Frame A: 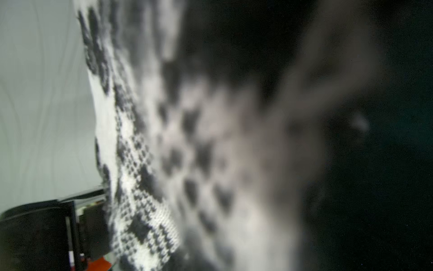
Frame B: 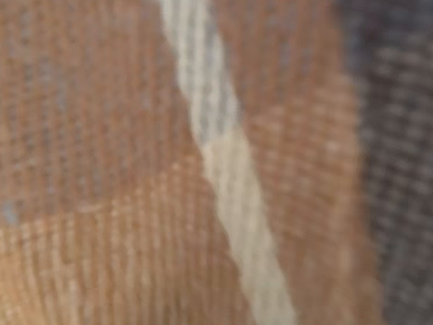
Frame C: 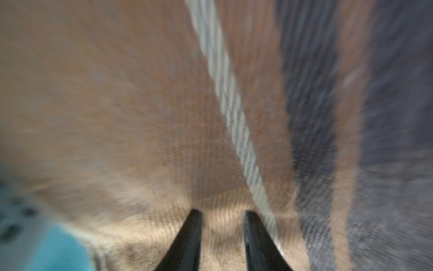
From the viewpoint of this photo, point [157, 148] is 7.9 cm away.
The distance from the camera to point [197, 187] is 8.9 cm.
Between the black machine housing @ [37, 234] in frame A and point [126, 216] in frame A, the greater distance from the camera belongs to the black machine housing @ [37, 234] in frame A.
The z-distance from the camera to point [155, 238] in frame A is 8.8 cm.
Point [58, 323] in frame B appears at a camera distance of 7.9 cm.
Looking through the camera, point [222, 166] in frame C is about 8.3 cm away.
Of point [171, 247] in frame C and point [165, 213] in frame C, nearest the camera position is point [171, 247] in frame C.
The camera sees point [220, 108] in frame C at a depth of 7.0 cm.
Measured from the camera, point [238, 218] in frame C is 9.6 cm away.
